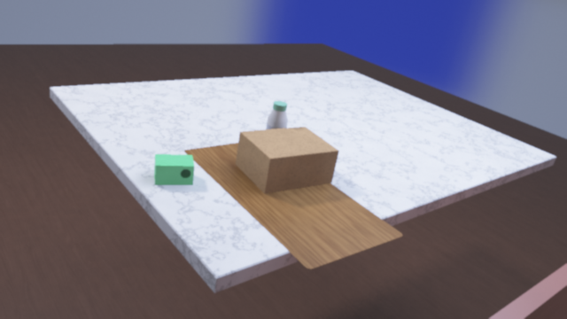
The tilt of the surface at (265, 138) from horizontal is 0°.
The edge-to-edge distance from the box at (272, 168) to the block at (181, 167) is 103 mm.
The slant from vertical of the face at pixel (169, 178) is 0°.
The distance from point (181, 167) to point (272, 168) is 164 mm.
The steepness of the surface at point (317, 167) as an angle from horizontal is 90°.
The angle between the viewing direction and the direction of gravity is 65°.
